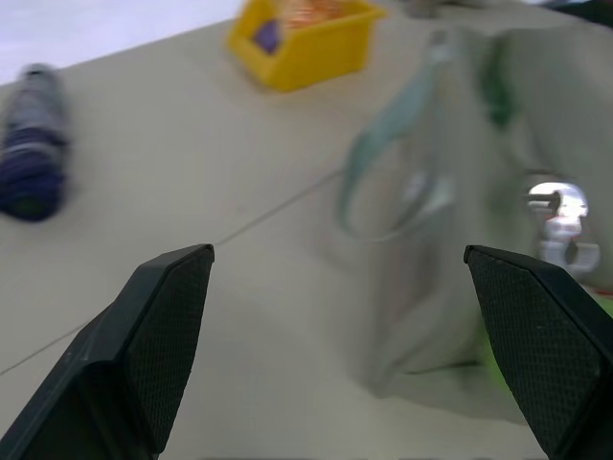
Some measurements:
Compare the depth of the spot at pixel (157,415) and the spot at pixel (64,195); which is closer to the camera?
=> The spot at pixel (157,415) is nearer.
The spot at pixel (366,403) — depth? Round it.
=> Around 22 centimeters.
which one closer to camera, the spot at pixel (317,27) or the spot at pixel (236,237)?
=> The spot at pixel (236,237) is nearer.
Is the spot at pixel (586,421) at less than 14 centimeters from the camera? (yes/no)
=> Yes
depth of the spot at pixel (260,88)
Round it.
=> It's 46 centimeters away.
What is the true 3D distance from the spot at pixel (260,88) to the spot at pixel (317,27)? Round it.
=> Looks like 10 centimeters.
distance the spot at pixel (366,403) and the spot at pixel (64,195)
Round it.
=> Estimated: 30 centimeters.
